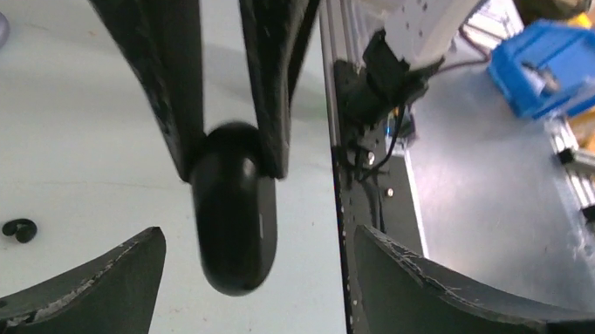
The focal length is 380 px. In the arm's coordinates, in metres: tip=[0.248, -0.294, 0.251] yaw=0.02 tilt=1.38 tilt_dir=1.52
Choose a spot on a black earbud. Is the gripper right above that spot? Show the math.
Black earbud: pixel (21, 228)
Spot straight below the gripper: (257, 237)
Error right in the image ≈ -0.147 m
Error up in the image ≈ 0.076 m
Image right, in the arm's axes = (cos(yaw), sin(yaw)) = (cos(0.02), sin(0.02)) = (1.000, 0.020)
Image up, in the arm's axes = (-sin(yaw), cos(yaw)) = (-0.020, 1.000)
Move = error right × image right + error up × image up = -0.147 × (1.000, 0.020) + 0.076 × (-0.020, 1.000) = (-0.149, 0.073) m
Target = tip + move = (0.248, -0.294) + (-0.149, 0.073) = (0.099, -0.221) m
Length of the move = √((-0.149)² + 0.073²) = 0.166 m
Lined up (within 0.02 m)? 0.166 ≥ 0.02, so no
